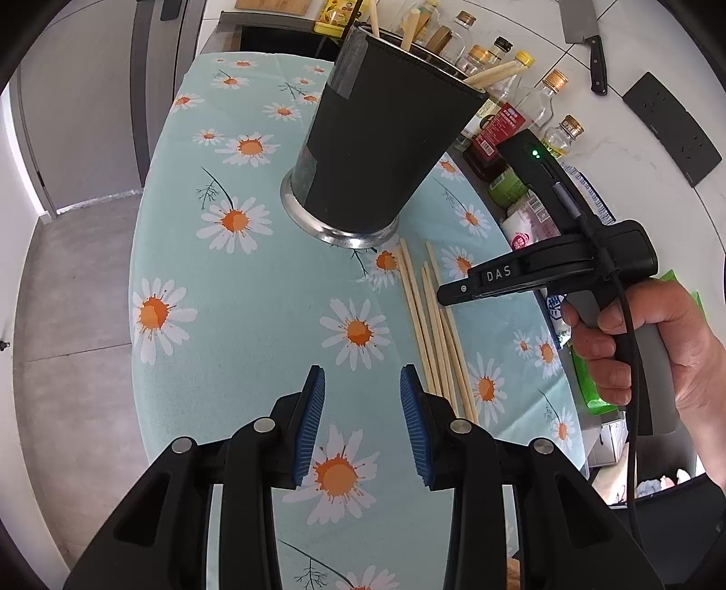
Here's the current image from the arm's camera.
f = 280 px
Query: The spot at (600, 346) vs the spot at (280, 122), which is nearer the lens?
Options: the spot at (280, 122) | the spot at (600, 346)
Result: the spot at (600, 346)
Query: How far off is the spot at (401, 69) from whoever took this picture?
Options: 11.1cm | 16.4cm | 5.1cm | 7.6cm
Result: 11.1cm
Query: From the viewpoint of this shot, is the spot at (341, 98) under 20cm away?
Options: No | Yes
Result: Yes
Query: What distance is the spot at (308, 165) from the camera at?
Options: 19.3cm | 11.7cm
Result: 19.3cm
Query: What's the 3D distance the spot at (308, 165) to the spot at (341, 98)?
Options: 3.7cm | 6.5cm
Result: 6.5cm
